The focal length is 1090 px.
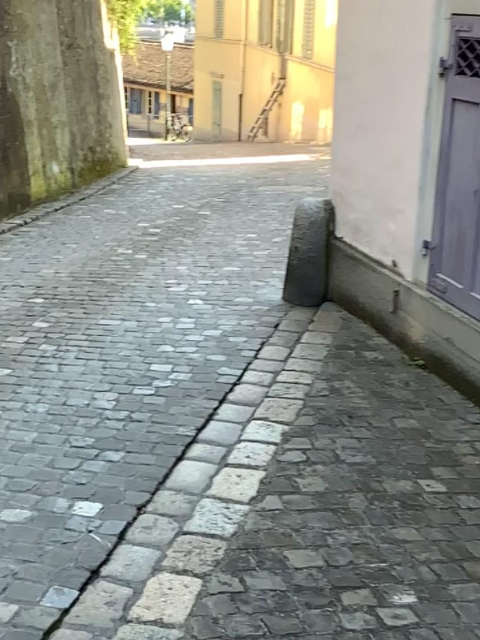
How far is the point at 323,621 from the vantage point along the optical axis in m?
2.64

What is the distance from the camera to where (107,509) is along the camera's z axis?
3.24 metres

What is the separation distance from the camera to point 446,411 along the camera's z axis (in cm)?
418

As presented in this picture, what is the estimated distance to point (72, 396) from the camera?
4.26 metres

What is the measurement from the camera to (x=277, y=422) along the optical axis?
3.97 m

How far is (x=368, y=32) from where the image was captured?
499 cm

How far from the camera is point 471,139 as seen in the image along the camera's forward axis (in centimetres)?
430
